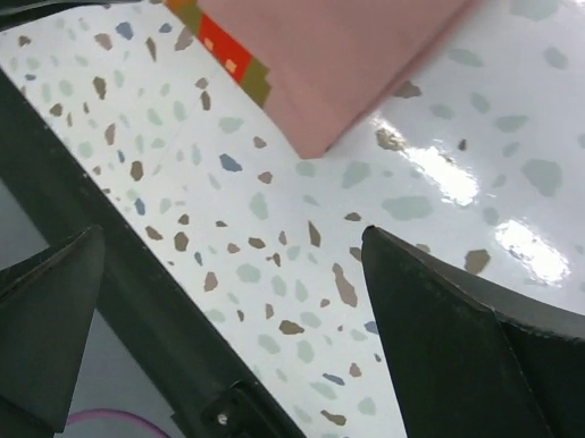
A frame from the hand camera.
Input: I need to line up with the cloth at x=322, y=2. How far sideways?
Output: Right by 46 mm.
Input: how far do I still have to push forward to be even with the cloth at x=322, y=2
Output: 137 mm.
